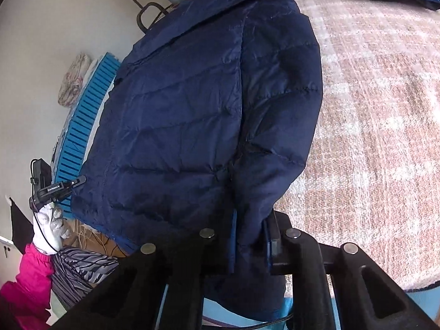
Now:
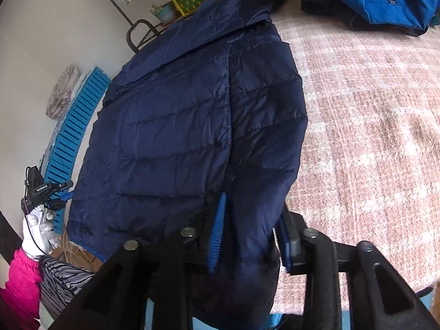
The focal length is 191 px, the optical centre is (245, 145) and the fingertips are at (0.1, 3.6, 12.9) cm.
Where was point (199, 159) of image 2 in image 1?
[205, 129]
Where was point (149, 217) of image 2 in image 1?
[153, 193]
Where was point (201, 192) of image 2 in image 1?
[208, 166]
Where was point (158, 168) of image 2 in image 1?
[162, 139]
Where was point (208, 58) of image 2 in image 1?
[220, 28]
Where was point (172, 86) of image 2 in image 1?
[181, 56]
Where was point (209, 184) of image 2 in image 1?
[218, 157]
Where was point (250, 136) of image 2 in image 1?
[260, 104]
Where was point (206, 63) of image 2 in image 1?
[218, 32]
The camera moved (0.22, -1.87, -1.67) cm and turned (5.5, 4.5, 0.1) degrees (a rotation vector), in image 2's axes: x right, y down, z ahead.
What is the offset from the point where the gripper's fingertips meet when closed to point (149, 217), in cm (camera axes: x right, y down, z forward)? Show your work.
Match in image 1: (153, 193)
Lens distortion: too large to triangulate
Depth by eye ~ 18.3 cm
Right of the camera ~ -10.8 cm
Down from the camera ~ 8.1 cm
Offset = (right, down, depth) - fingertips = (-10.8, 8.1, 18.3) - (0.1, 3.6, 12.9) = (-10.9, 4.5, 5.4) cm
Between the fingers? no
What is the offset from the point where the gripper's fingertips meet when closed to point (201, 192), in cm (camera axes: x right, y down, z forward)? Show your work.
Match in image 1: (208, 166)
Lens distortion: too large to triangulate
Depth by eye ~ 17.3 cm
Right of the camera ~ -4.2 cm
Down from the camera ~ 4.5 cm
Offset = (right, down, depth) - fingertips = (-4.2, 4.5, 17.3) - (0.1, 3.6, 12.9) = (-4.3, 0.9, 4.4) cm
Between the fingers? no
